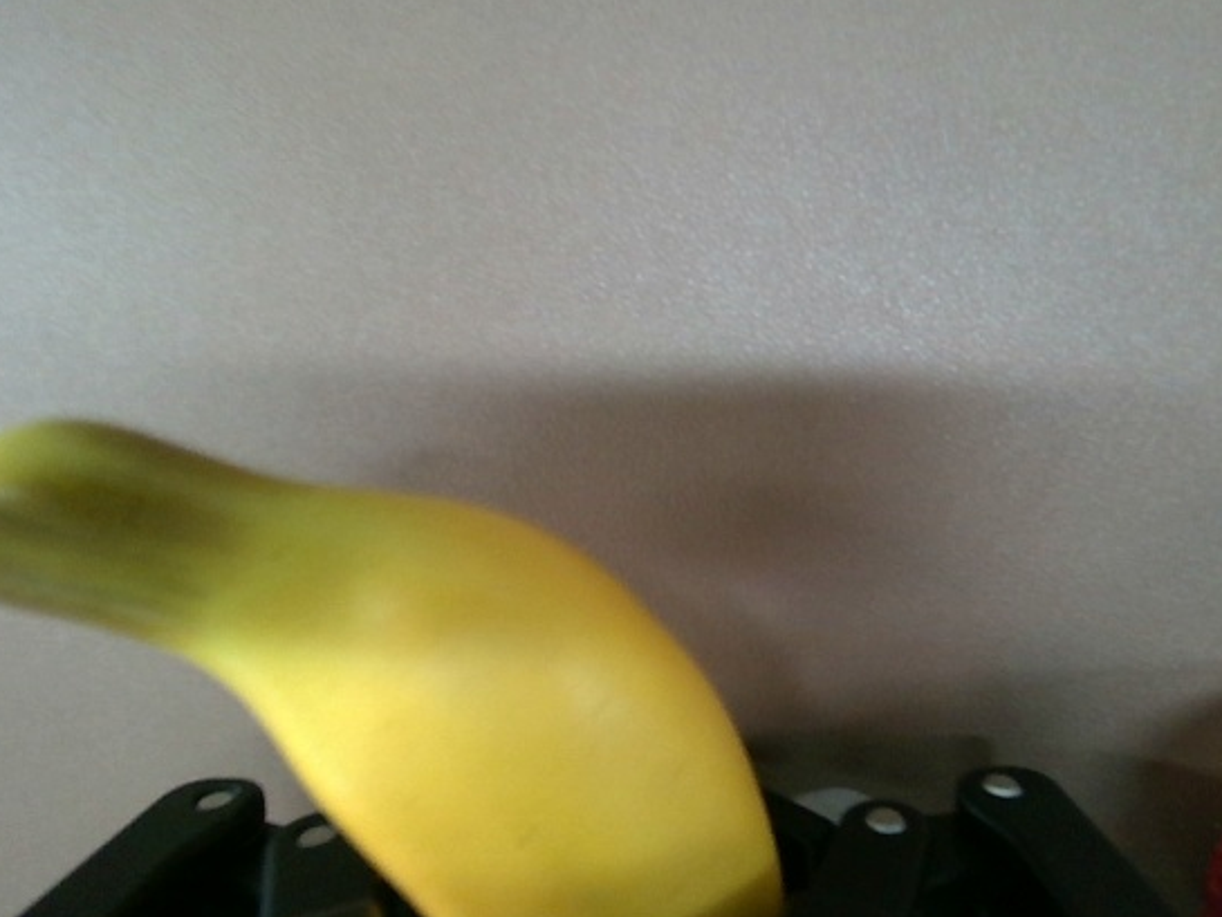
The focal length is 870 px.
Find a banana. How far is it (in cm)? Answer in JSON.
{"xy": [514, 740], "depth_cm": 8.9}
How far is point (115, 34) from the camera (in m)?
0.140
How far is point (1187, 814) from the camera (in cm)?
12.8
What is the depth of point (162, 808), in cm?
10.4
